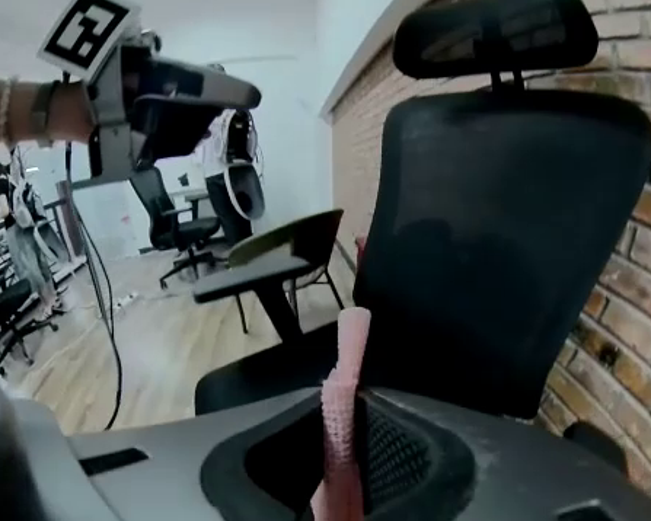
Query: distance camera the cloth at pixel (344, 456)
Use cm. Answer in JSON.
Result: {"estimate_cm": 8.9}
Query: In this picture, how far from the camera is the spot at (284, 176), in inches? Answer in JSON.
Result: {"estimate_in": 105.4}
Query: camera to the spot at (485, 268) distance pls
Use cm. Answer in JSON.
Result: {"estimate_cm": 31.4}
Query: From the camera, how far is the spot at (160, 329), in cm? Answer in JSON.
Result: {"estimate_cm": 126.8}
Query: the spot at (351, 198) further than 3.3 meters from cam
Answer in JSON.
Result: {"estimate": false}
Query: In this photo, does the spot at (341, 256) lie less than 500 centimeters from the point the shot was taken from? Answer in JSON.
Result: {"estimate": true}
